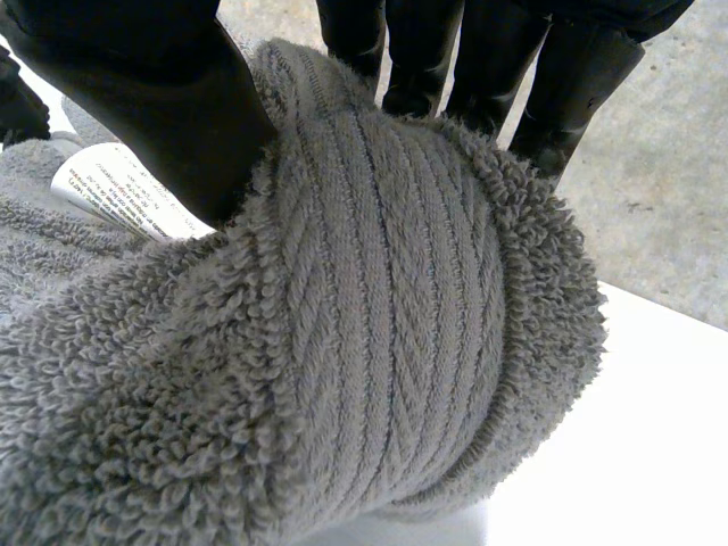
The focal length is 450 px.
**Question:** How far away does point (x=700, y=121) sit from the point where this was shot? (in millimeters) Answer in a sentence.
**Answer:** Looking through the camera, point (x=700, y=121) is about 520 mm away.

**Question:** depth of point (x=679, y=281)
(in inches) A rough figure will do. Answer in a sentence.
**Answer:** Relative to the camera, point (x=679, y=281) sits at a depth of 23 in.

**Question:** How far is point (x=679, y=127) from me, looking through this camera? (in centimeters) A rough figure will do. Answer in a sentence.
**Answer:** The range from the camera to point (x=679, y=127) is 53 cm.

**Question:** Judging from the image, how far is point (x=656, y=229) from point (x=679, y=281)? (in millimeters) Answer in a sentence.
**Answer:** Taking depth into account, point (x=656, y=229) and point (x=679, y=281) are 75 mm apart.

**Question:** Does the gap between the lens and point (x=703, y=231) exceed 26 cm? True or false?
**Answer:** True

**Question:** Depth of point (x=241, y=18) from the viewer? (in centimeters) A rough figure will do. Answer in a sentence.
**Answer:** Point (x=241, y=18) appears at a camera distance of 73 cm.

